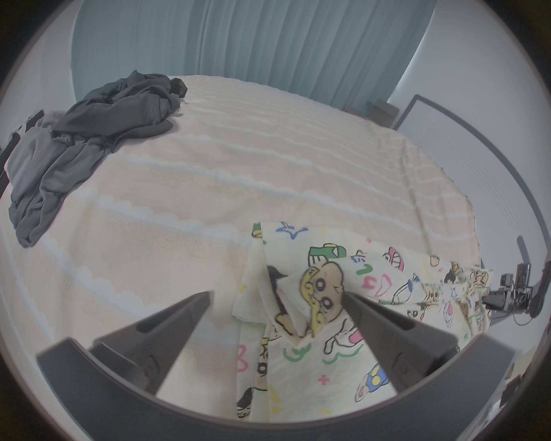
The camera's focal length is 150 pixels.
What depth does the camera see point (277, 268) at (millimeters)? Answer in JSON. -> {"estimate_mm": 103}
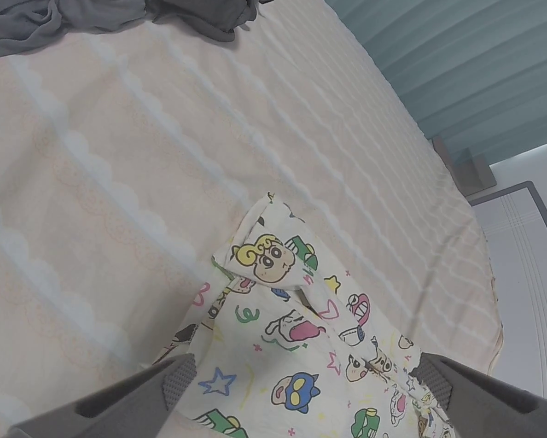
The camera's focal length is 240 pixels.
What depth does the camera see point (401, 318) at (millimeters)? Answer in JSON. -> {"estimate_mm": 330}
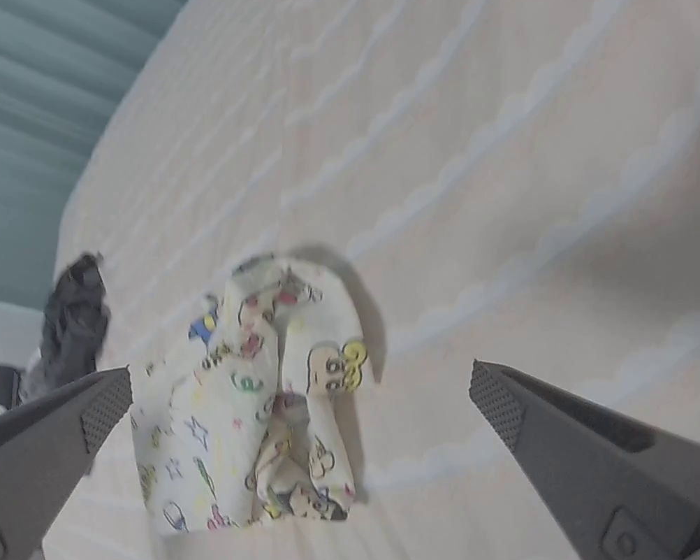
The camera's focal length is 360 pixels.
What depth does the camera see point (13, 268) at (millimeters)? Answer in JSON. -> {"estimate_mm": 1714}
